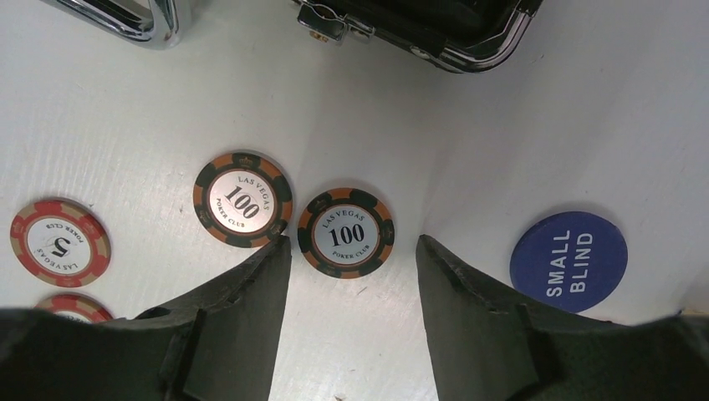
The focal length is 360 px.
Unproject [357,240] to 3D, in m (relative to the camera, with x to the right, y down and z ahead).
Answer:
(0.000, 0.017, 0.151)

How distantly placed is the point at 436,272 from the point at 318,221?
0.185ft

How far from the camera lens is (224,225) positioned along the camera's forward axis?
149mm

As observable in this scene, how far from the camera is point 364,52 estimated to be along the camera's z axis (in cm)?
12.9

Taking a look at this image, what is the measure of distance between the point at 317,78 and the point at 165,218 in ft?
0.280

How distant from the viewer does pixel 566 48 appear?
0.419ft

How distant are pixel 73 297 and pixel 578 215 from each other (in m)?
0.221

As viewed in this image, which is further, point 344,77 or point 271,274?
point 344,77

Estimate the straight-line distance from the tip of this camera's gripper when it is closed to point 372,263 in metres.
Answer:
0.013

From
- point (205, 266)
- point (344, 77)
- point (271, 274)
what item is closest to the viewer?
point (271, 274)

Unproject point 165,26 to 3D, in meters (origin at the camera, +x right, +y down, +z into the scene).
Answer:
(-0.063, -0.057, 0.116)

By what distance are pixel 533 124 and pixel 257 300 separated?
11.6 cm

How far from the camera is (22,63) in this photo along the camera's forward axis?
13.1cm

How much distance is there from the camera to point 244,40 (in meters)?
0.128

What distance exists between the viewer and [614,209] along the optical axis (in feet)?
0.479

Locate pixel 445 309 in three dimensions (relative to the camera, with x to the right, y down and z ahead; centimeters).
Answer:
(2.5, 3.1, 10.2)

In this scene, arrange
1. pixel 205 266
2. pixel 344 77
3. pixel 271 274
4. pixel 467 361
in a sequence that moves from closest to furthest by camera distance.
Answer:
pixel 467 361
pixel 271 274
pixel 344 77
pixel 205 266

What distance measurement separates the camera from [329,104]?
13.4 cm

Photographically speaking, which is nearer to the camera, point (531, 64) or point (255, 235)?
point (531, 64)

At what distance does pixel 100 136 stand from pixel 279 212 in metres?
0.075

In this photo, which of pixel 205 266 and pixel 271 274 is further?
pixel 205 266

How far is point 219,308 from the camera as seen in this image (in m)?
0.075

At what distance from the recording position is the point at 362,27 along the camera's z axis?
98mm

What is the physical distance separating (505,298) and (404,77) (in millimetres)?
85

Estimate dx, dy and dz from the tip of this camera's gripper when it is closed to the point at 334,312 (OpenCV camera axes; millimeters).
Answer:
(-9, 33, 13)

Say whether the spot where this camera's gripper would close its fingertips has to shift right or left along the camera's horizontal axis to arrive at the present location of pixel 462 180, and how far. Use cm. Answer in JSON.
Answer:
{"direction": "right", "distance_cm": 4.3}

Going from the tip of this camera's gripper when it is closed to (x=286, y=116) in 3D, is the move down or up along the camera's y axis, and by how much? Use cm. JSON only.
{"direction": "up", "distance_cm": 4.9}
